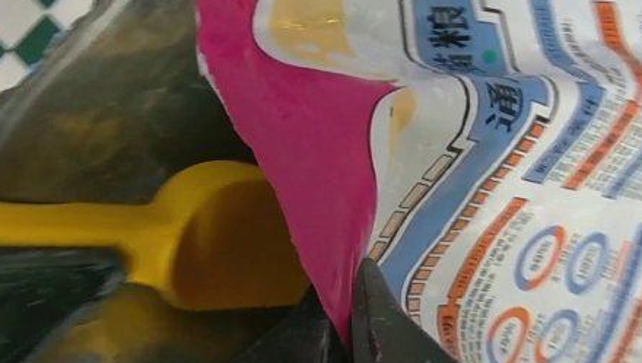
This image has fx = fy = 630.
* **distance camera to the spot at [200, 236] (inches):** 8.4
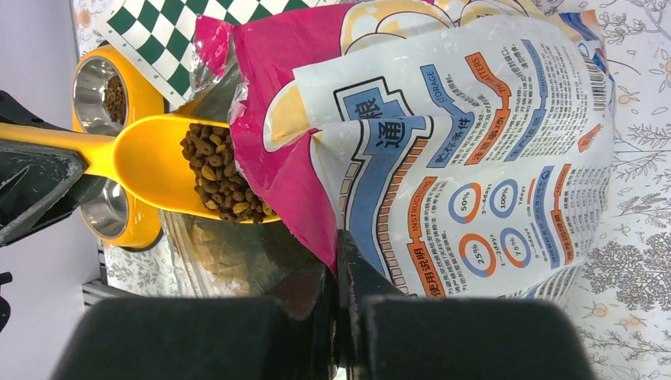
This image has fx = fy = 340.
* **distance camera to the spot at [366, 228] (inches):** 6.3
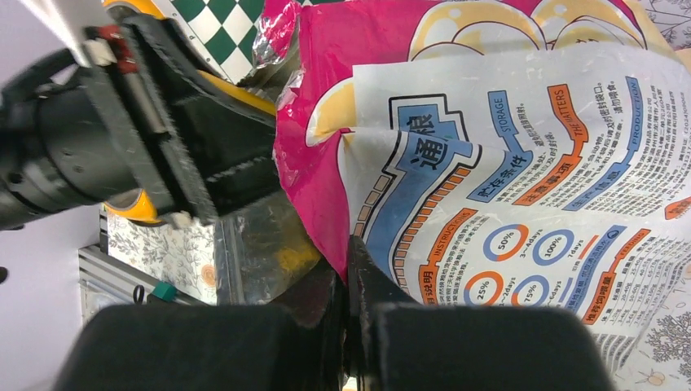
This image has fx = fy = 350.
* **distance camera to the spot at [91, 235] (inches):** 28.8
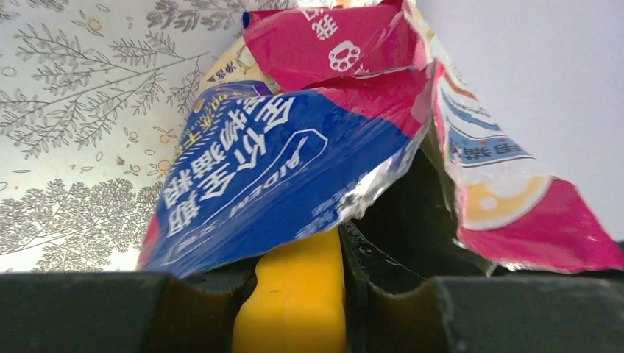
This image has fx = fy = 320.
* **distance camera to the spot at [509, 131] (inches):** 24.4
